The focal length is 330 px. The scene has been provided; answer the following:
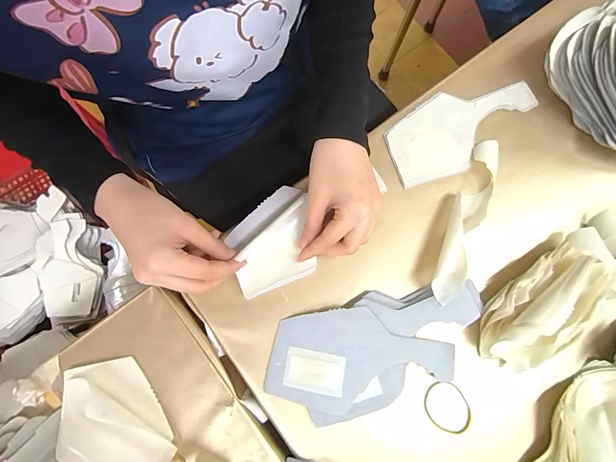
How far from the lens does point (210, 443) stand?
0.30m

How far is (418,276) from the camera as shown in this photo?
0.34 m

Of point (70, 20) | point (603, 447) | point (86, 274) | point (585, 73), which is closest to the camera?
point (70, 20)

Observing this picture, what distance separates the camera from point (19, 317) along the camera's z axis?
605 millimetres

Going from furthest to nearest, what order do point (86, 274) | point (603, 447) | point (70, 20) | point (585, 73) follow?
point (86, 274) > point (585, 73) > point (603, 447) > point (70, 20)

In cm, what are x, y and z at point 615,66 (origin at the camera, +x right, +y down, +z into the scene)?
(31.0, -16.6, 32.9)

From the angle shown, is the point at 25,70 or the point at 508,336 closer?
the point at 25,70

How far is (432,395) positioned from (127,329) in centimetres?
30.4

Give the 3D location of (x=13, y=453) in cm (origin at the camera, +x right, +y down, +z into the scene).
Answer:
(-24.9, 18.8, 27.5)

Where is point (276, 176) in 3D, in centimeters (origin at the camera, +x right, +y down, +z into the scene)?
(-4.6, -7.9, 47.7)

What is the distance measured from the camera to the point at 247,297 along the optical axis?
1.061 feet

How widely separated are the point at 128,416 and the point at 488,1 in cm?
88.1

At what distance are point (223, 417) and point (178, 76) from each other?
12.16 inches

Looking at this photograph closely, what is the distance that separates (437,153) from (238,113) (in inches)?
9.28

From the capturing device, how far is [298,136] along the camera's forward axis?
0.47 meters

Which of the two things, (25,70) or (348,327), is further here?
(348,327)

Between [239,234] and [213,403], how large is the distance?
0.16 metres

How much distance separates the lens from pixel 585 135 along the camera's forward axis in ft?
1.18

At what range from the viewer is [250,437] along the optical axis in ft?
0.99

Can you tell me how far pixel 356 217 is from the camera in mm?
285

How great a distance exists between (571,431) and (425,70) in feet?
3.75

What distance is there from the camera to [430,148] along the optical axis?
0.36m
